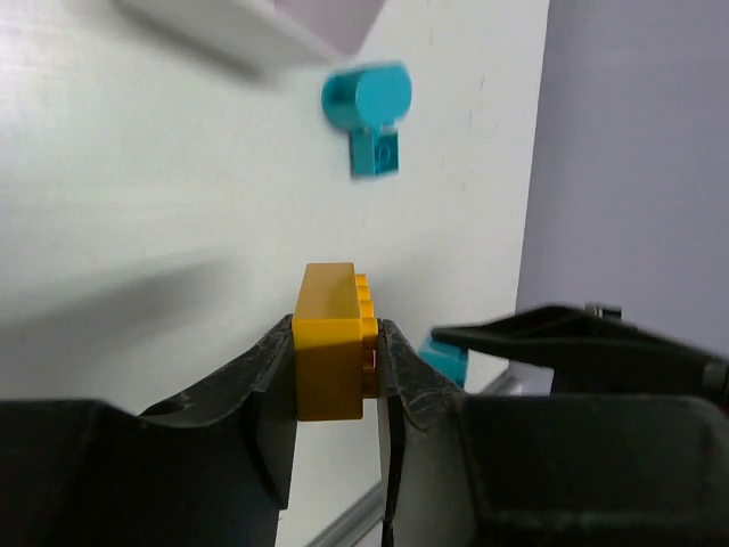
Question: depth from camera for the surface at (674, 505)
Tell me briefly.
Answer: Maybe 1.1 inches.

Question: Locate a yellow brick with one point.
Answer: (328, 320)

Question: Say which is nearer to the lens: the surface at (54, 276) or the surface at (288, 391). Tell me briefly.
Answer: That's the surface at (288, 391).

